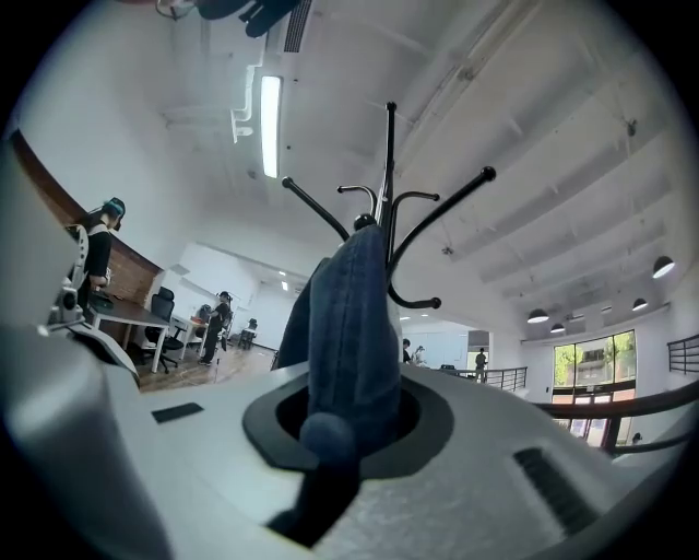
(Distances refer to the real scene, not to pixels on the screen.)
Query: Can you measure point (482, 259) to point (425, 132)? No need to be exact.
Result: 11 feet or so.
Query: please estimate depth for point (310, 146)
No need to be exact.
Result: About 6 feet from the camera.
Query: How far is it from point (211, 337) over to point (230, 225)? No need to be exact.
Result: It comes to 8 feet.
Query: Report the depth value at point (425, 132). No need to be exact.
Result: Its depth is about 5 feet.
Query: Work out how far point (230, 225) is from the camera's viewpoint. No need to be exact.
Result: 9 feet, roughly.
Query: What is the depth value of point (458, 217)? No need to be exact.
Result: Somewhere near 8 feet.
